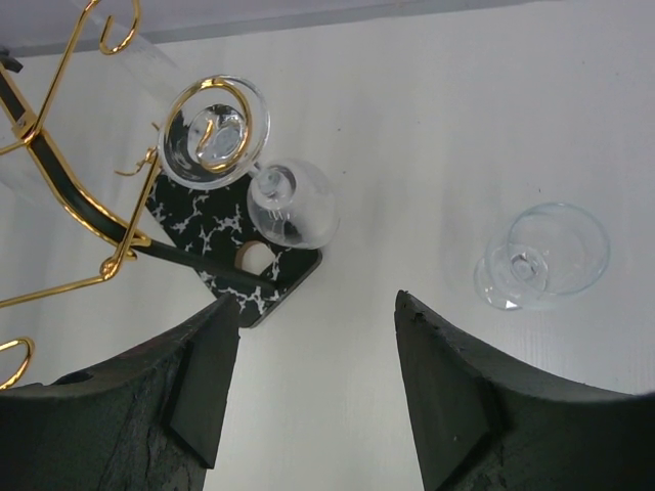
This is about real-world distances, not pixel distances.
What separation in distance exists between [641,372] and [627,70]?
1.097 ft

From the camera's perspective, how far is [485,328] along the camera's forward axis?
0.441 m

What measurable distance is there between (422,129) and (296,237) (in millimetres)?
245

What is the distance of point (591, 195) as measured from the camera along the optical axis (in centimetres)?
43.8

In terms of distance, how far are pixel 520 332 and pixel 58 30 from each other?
85.7 cm

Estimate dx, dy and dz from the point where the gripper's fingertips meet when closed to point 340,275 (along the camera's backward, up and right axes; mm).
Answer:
(-346, -13, 20)

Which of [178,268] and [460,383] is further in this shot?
[178,268]

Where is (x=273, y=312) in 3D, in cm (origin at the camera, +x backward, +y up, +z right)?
(-50.8, -8.0, -6.8)

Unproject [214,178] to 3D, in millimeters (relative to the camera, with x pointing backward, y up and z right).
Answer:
(-224, 39, -63)

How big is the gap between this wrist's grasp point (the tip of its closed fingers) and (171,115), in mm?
168

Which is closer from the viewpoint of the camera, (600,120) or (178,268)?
(600,120)

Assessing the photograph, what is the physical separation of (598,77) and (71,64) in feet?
2.650

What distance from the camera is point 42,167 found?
0.926 ft

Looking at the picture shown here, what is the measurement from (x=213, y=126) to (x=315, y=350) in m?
0.319

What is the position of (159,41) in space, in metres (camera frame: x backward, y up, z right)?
(-0.651, 0.340, -0.276)

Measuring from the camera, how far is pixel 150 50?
65.1 centimetres

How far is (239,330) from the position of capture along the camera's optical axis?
51.5 centimetres

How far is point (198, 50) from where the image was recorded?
2.051ft

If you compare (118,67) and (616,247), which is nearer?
(616,247)

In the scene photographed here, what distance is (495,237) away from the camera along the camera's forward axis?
1.496 feet

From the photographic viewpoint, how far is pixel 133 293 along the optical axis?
56.8 cm

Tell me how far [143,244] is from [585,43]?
1.751 ft

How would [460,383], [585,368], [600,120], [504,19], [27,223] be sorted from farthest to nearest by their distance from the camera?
1. [27,223]
2. [504,19]
3. [600,120]
4. [585,368]
5. [460,383]

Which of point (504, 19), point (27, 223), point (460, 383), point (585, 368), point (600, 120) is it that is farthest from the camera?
point (27, 223)

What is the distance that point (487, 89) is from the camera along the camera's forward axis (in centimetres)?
49.1

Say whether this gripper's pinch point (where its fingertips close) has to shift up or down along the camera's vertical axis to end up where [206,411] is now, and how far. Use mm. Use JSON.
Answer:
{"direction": "down", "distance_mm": 23}

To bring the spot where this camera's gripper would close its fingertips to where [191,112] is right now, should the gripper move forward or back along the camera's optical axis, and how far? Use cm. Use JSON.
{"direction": "forward", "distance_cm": 9.3}
